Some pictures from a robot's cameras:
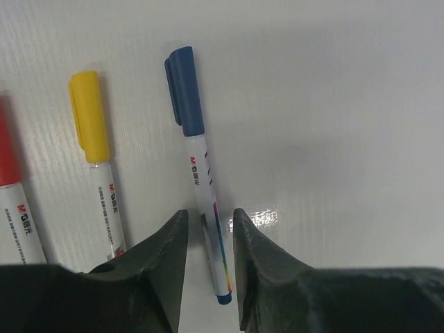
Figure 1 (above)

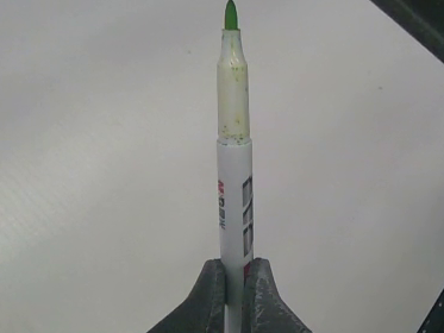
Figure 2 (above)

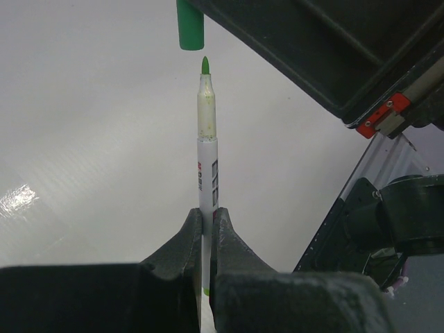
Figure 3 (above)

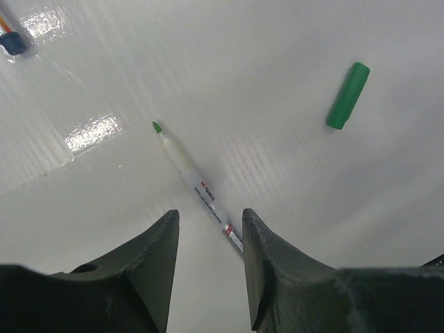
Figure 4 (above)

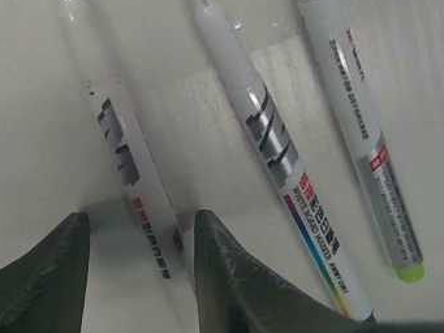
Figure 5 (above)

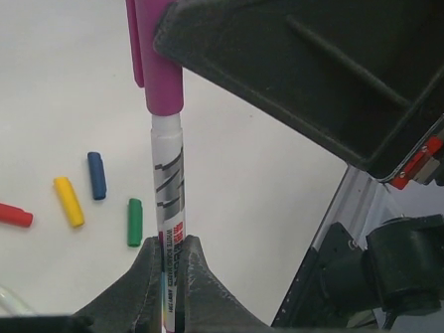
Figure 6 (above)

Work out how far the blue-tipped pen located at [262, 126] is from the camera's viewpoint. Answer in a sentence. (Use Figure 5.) The camera is 13.8 centimeters from the blue-tipped pen located at [262, 126].
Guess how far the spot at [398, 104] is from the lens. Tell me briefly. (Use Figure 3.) Maybe 9.7 centimeters.
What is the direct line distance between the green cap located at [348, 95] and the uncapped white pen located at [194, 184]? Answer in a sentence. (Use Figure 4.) I get 11.5 centimeters.
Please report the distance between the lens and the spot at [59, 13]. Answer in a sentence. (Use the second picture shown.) It's roughly 37.1 centimeters from the lens.
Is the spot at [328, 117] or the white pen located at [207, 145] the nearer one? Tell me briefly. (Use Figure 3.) The white pen located at [207, 145], it seems.
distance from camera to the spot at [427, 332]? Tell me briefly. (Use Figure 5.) Around 3.5 centimeters.
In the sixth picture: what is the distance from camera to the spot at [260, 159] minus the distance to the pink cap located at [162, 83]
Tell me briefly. Around 39.8 centimeters, I think.
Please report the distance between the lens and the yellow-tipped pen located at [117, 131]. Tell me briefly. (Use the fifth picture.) Roughly 13.5 centimeters.
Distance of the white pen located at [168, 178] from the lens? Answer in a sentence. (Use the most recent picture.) That's 12.4 centimeters.
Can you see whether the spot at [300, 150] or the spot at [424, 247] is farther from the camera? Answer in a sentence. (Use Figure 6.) I think the spot at [300, 150].
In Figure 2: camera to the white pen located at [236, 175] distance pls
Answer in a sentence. It's roughly 12.8 centimeters from the lens.
